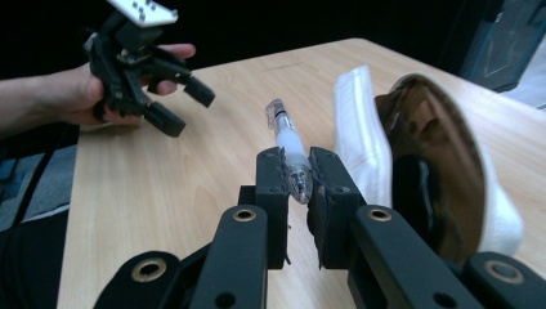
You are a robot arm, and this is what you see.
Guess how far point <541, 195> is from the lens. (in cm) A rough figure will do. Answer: around 27 centimeters
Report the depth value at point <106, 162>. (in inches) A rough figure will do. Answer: around 13 inches
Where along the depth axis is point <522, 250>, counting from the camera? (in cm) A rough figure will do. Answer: around 23 centimeters
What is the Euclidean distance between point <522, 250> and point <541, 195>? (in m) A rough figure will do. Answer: around 0.08 meters
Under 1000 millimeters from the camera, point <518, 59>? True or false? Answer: false
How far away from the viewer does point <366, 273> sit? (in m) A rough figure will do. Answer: around 0.07 meters
